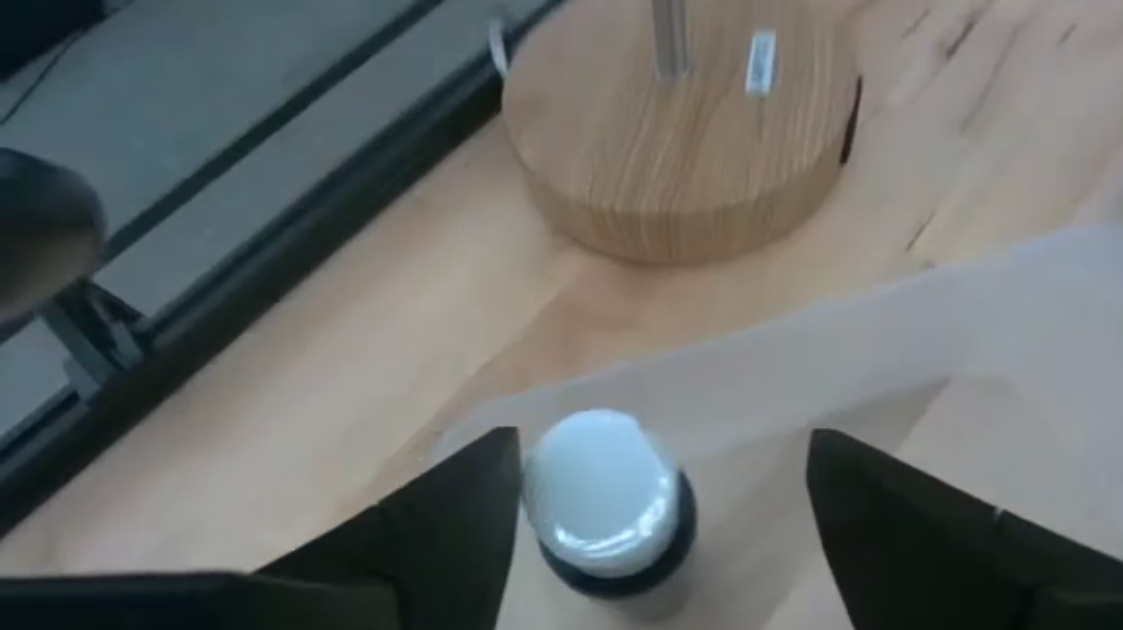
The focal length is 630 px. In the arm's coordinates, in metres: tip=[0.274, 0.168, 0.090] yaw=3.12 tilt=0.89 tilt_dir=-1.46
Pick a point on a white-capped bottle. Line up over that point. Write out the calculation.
White-capped bottle: at (606, 501)
Going straight down, the gripper lands at: (683, 458)
Error right in the picture ≈ -0.013 m
Error up in the picture ≈ -0.007 m
Picture right, in the arm's axes = (cos(yaw), sin(yaw)) = (cos(3.12), sin(3.12)) = (-1.000, 0.022)
Picture up, in the arm's axes = (-sin(yaw), cos(yaw)) = (-0.022, -1.000)
Move = error right × picture right + error up × picture up = -0.013 × (-1.000, 0.022) + (-0.007) × (-0.022, -1.000) = (0.013, 0.007) m
Goal = tip + move = (0.274, 0.168) + (0.013, 0.007) = (0.287, 0.175) m
Distance to move = √(0.013² + 0.007²) = 0.015 m
Already lined up (within 0.02 m)? 0.015 < 0.02, so yes
